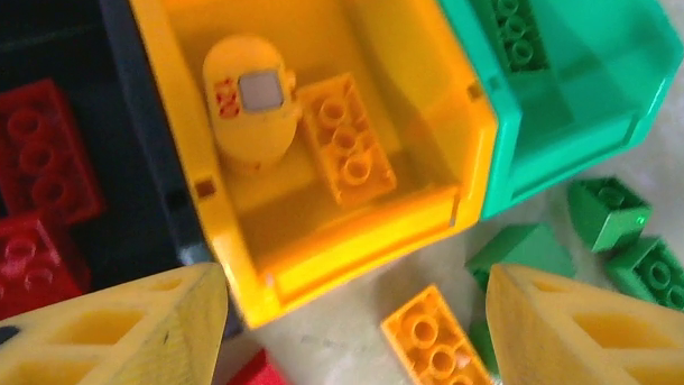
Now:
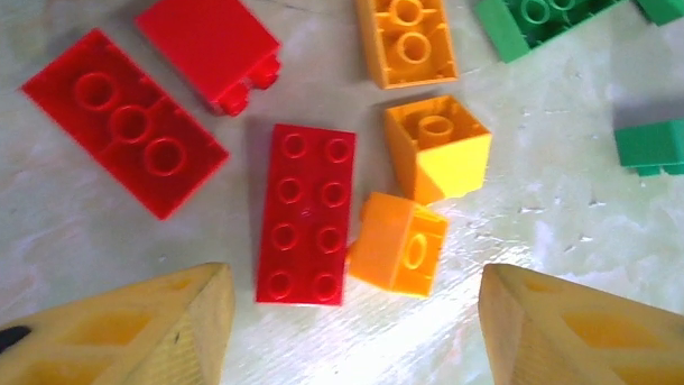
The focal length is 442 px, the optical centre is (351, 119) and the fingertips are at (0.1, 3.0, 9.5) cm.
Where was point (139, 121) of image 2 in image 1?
out of view
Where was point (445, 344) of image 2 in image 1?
out of view
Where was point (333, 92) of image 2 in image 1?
out of view
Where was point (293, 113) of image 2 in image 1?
out of view
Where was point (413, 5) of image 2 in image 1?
[446, 356]
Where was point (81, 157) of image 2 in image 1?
out of view
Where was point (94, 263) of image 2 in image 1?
out of view
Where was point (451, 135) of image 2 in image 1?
out of view
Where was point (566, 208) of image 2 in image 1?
out of view
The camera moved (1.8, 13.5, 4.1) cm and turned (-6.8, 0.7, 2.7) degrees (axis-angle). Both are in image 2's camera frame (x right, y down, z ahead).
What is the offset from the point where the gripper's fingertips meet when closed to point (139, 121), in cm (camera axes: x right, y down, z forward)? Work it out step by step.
Match in image 1: out of view, so can't triangulate
Depth ≈ 15.2 cm
Right of the camera = (x - centre x) * depth / focal length = (139 - 351) * 15.2 / 442 = -7.3 cm
Down from the camera = (y - centre y) * depth / focal length = (121 - 119) * 15.2 / 442 = 0.1 cm
From the fingertips = (right, down, depth) - fingertips = (-7.3, 0.1, 15.2) - (0.1, 3.0, 9.5) = (-7.4, -2.9, 5.7) cm
Between the fingers? no
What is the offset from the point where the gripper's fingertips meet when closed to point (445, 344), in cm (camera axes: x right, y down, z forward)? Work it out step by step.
Match in image 1: out of view, so can't triangulate
Depth ≈ 18.3 cm
Right of the camera = (x - centre x) * depth / focal length = (445 - 351) * 18.3 / 442 = 3.9 cm
Down from the camera = (y - centre y) * depth / focal length = (344 - 119) * 18.3 / 442 = 9.3 cm
From the fingertips = (right, down, depth) - fingertips = (3.9, 9.3, 18.3) - (0.1, 3.0, 9.5) = (3.8, 6.3, 8.8) cm
Between the fingers? no
